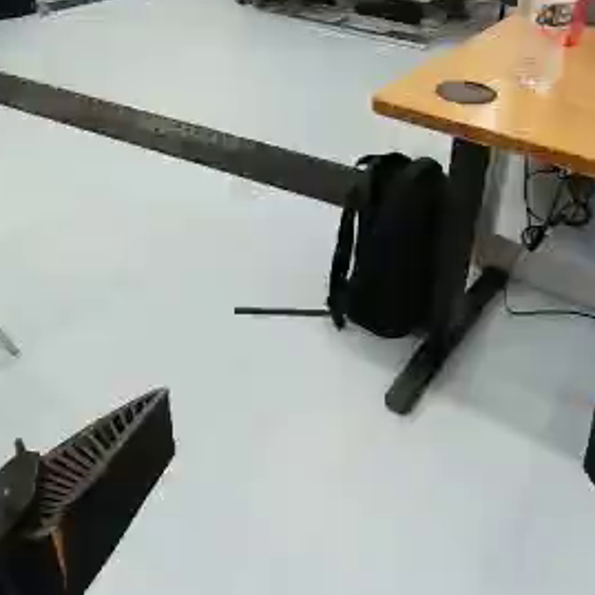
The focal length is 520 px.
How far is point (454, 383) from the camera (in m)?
1.246
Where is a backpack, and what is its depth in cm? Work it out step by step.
Position in the image: (390, 226)
Edge pixels: (375, 331), (398, 154)
Apparent size = √((398 - 375)² + (331 - 154)²) = 178 px
True size ≈ 44.3 cm
Distance = focal length × true size / apparent size = 520 × 44.3 / 178 = 129.4 cm
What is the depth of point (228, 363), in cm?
126.4
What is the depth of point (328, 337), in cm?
133.9
